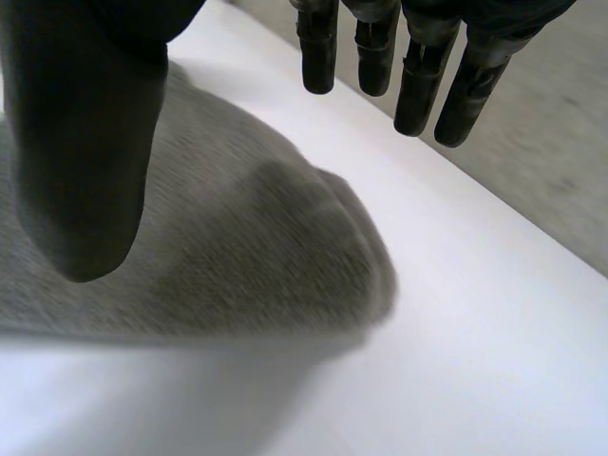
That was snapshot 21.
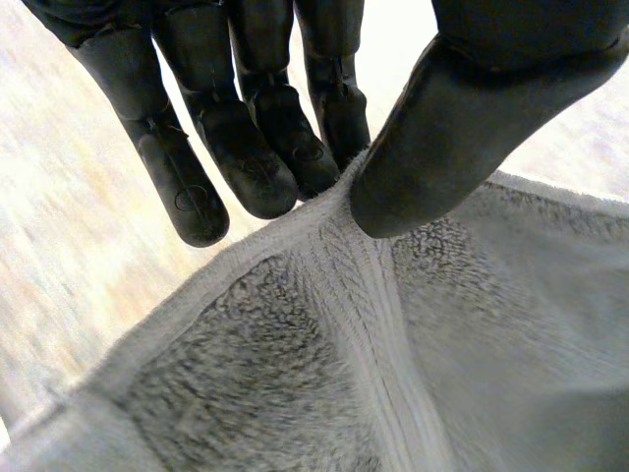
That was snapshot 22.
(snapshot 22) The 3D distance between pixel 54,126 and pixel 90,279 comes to 0.227 metres.
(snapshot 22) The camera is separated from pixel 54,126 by 0.541 metres.
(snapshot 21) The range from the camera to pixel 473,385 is 0.363 metres.
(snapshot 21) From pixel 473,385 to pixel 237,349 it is 0.232 metres.
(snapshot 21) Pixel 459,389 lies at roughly 0.355 metres from the camera.
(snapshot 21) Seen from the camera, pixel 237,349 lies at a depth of 0.316 metres.
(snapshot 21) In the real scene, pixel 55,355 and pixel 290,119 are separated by 0.413 metres, point to point.
